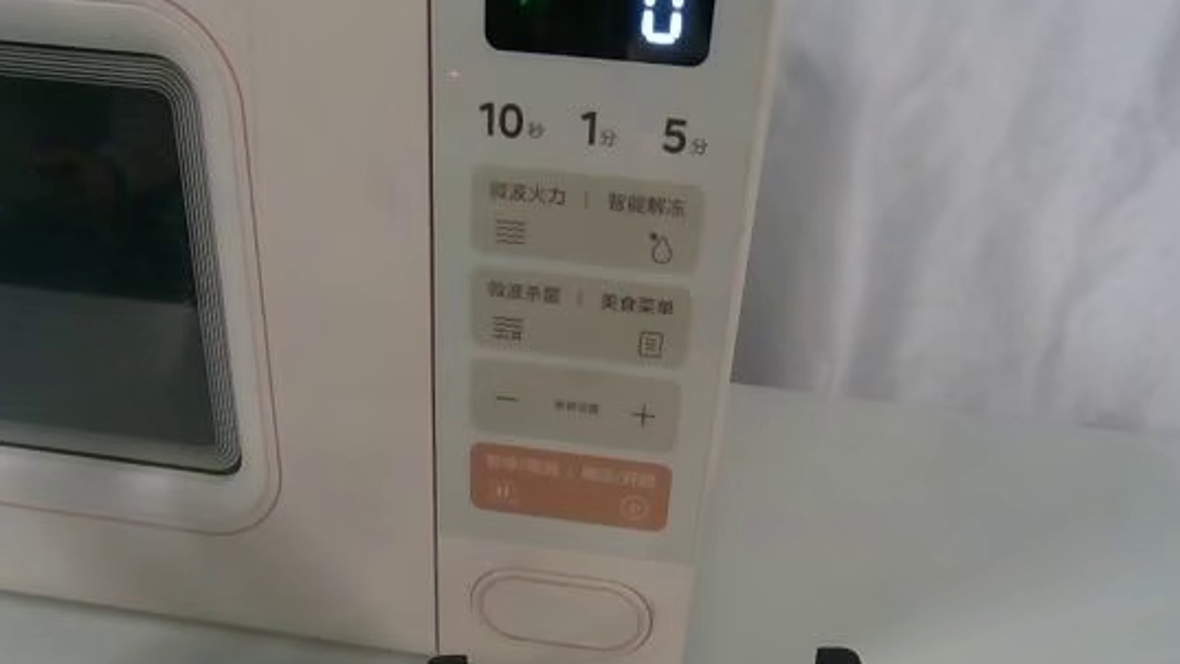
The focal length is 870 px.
(1) How far off is the wide cream pill-shaped button from whoever took this picture?
Solution: The range from the camera to the wide cream pill-shaped button is 10.8 inches.
(2) How far off is the orange rectangular key from whoever took this picture?
Solution: The range from the camera to the orange rectangular key is 9.9 inches.
(3) How far off is the white-draped bench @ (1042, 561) from whoever took this picture?
Solution: The range from the camera to the white-draped bench is 15.4 inches.
(4) How much does the wide cream pill-shaped button measure along its longest side?
Solution: The real-world length of the wide cream pill-shaped button comes to approximately 2.3 inches.
